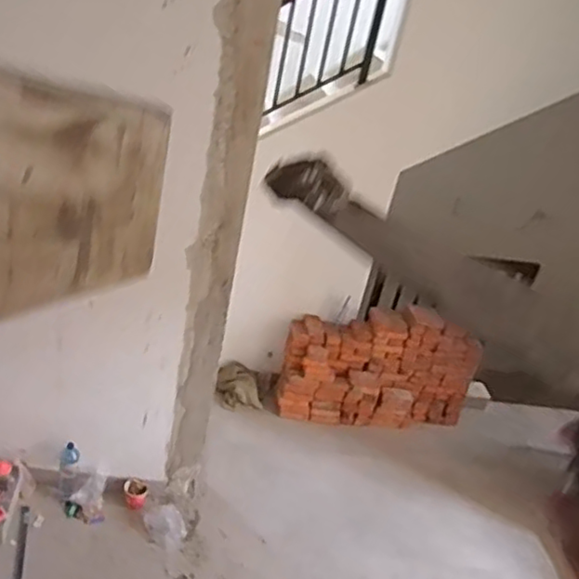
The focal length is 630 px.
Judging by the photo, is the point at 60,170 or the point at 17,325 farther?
the point at 17,325

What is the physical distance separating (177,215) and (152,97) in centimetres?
41.9

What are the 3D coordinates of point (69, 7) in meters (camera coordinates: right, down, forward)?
(-0.685, -0.879, 1.862)

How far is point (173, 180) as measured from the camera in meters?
2.133

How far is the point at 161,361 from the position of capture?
2.483 metres

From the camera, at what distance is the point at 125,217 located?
35.8 centimetres

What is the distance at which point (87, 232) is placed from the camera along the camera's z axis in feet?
0.975

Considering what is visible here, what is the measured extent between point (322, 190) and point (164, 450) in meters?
2.600

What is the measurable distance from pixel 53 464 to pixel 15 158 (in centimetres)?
274.3

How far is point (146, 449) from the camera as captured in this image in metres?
2.699

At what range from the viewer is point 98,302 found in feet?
7.576

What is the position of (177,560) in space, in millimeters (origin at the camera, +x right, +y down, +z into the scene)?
(-478, 1126, 2592)

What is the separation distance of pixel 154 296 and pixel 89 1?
3.410 feet

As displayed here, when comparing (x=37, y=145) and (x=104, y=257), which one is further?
(x=104, y=257)

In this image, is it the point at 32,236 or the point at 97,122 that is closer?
the point at 32,236

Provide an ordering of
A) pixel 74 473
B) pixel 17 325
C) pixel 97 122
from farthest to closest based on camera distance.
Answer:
1. pixel 74 473
2. pixel 17 325
3. pixel 97 122

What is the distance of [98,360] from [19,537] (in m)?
0.825

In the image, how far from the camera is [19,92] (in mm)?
205

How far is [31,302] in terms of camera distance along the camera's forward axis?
24.7 cm

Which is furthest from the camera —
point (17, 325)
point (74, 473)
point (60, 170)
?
point (74, 473)

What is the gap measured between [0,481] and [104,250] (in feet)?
8.536

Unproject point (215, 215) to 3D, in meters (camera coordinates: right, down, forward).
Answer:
(-0.273, -0.263, 2.218)

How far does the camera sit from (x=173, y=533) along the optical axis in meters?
2.628
